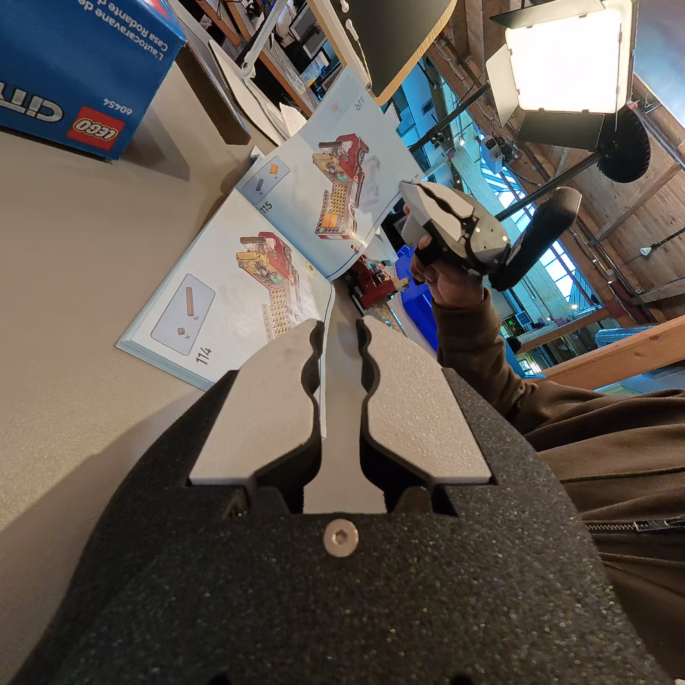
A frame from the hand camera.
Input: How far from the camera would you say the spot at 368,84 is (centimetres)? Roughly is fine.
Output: 52 centimetres.
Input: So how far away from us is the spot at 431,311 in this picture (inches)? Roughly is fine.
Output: 25 inches.
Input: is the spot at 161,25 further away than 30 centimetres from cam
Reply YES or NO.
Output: NO.
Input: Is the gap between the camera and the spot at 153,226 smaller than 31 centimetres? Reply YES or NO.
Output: YES.
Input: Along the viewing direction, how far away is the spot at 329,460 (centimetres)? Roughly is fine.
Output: 20 centimetres.
